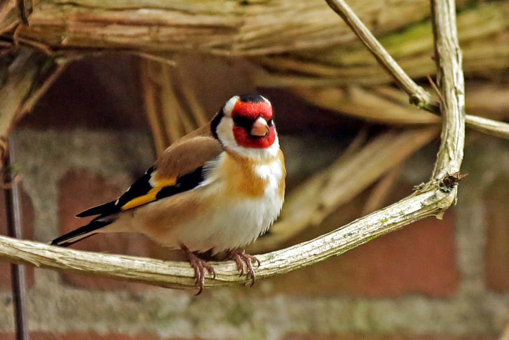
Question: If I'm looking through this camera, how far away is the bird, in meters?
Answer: about 0.452 m

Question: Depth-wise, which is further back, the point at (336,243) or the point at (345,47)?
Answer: the point at (345,47)

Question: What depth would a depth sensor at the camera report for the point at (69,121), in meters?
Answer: about 0.529 m

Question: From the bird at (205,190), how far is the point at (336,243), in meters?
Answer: about 0.086 m

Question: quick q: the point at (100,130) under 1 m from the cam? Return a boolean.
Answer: true

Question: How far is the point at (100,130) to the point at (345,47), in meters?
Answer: about 0.125 m

